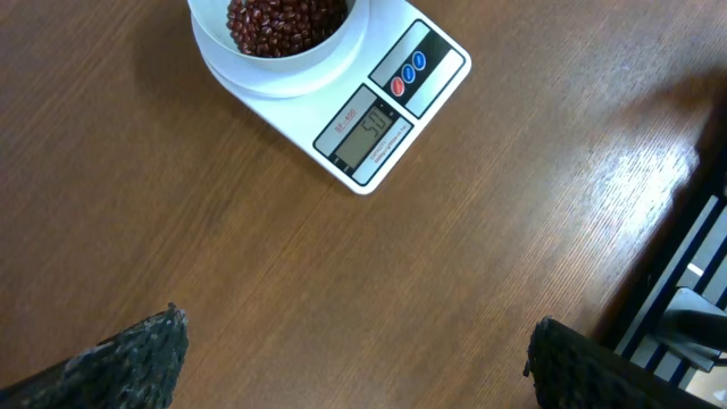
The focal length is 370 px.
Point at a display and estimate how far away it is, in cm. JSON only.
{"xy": [375, 124], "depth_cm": 30.5}
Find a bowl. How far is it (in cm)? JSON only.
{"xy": [286, 63], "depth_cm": 24.9}
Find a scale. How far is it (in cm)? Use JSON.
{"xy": [352, 107], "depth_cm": 30.3}
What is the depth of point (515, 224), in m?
0.314
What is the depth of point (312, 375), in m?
0.302
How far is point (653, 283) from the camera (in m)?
0.295
